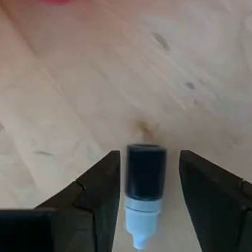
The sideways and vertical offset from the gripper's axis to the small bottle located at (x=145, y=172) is 0.2 cm left and 0.4 cm down.
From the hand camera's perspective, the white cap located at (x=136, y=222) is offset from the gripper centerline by 2.6 cm down.
